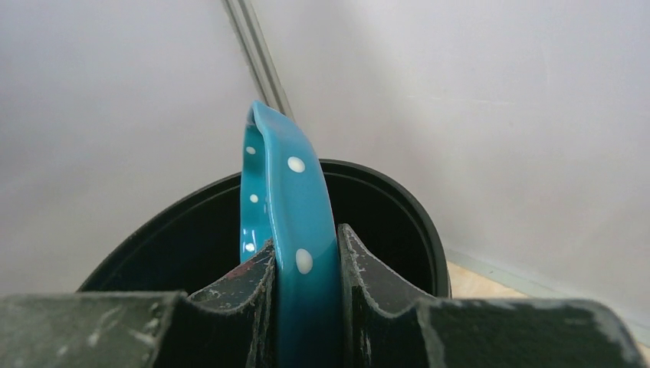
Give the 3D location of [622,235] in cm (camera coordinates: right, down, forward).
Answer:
(29.8, 4.9, 32.8)

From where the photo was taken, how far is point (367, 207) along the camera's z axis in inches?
9.68

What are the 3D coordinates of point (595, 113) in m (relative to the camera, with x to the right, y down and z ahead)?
(0.236, -0.063, 0.285)

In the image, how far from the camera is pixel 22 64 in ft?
1.18

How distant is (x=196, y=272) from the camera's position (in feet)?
0.93

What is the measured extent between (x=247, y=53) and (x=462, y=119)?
34.7cm

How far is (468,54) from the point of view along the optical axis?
0.33 meters

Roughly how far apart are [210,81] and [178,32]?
0.08 m

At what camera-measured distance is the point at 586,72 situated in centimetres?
27.2

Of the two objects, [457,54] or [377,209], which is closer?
[377,209]

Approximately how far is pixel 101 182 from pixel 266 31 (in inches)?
12.74

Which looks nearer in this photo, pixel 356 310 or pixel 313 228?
pixel 356 310

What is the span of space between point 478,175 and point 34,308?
431mm

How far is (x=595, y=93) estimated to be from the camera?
0.28 m

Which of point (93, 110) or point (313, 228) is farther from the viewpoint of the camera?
point (93, 110)

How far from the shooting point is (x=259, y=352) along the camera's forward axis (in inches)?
2.69

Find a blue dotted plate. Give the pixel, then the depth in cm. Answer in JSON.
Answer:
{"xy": [295, 199], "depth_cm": 11.4}

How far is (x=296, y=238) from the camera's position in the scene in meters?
0.11
